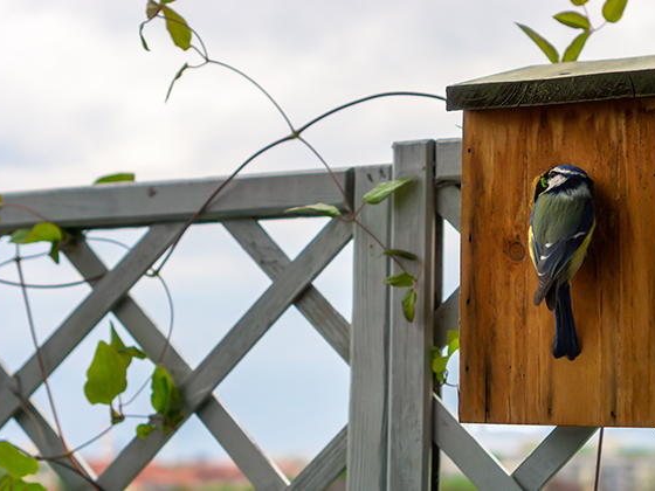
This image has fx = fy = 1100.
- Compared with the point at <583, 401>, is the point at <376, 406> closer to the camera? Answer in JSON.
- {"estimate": false}
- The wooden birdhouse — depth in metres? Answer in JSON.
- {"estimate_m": 0.682}
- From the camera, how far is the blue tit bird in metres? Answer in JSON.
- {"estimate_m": 0.657}
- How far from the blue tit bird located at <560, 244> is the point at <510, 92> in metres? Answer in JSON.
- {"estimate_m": 0.111}
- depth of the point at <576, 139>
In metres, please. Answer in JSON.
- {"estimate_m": 0.697}
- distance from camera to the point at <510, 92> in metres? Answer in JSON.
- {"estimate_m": 0.703}
